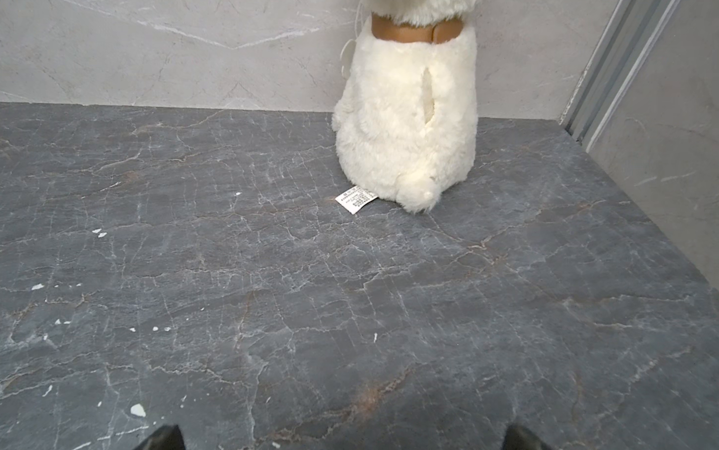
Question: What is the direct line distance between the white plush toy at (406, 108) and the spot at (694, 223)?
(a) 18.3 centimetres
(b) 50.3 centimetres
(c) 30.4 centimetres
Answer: (c) 30.4 centimetres

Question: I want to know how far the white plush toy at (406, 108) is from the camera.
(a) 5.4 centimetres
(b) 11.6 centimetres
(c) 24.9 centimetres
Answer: (c) 24.9 centimetres

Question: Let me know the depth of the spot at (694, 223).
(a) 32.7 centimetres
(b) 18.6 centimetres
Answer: (a) 32.7 centimetres

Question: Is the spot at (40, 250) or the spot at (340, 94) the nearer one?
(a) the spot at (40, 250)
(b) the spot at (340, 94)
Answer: (a) the spot at (40, 250)

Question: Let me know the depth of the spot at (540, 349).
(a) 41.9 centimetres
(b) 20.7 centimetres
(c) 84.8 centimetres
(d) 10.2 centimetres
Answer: (b) 20.7 centimetres

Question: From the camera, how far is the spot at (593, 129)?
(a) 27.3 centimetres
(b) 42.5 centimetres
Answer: (b) 42.5 centimetres

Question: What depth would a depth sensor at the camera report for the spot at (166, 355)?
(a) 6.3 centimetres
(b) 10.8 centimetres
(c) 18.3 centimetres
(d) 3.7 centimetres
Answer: (c) 18.3 centimetres

